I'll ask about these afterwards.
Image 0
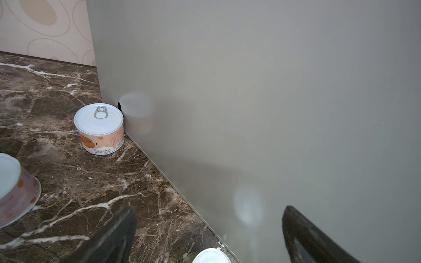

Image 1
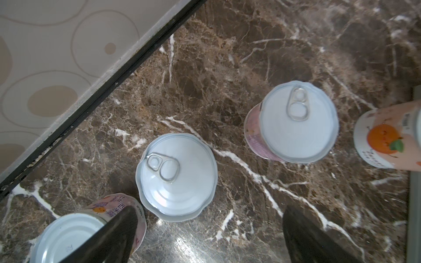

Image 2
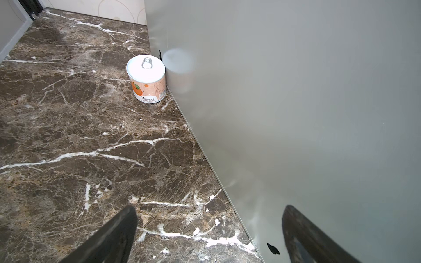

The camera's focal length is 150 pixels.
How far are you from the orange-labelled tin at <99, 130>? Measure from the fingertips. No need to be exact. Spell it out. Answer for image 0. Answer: Ten inches.
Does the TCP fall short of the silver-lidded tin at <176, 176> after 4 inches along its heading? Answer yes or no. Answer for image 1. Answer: No.
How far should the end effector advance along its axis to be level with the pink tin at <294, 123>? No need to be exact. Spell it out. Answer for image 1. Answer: Three inches.
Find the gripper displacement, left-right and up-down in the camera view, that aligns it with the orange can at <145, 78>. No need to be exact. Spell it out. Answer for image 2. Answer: Left by five inches / up by two inches.
